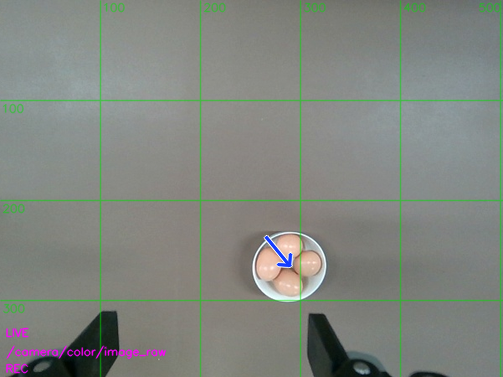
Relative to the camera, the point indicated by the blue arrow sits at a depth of 21.3 inches.
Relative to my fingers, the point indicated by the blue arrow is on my right.
